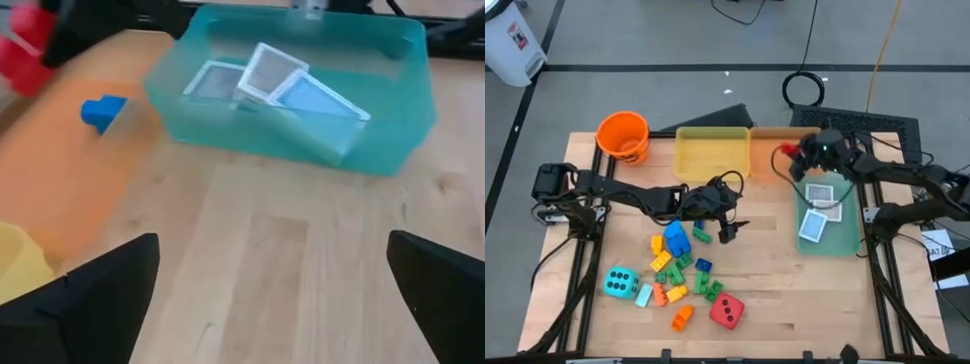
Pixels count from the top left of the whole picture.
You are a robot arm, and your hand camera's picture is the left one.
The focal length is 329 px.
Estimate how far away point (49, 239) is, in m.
0.27
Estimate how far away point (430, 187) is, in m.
0.29
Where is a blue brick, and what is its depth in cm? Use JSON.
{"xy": [102, 111], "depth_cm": 33.0}
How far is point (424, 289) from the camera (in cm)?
8.8
